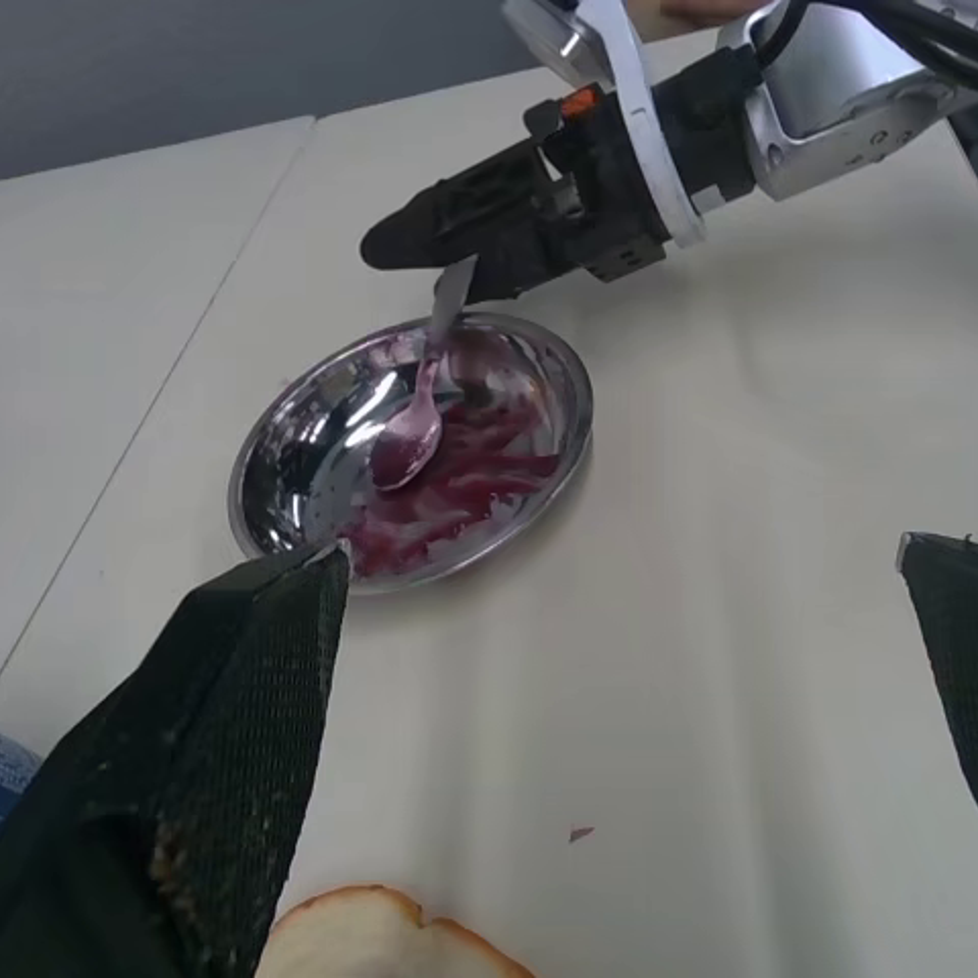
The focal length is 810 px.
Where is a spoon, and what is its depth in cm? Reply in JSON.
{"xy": [410, 422], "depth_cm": 32.1}
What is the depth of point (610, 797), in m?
0.215
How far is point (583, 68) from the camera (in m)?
0.288
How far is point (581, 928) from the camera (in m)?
0.195
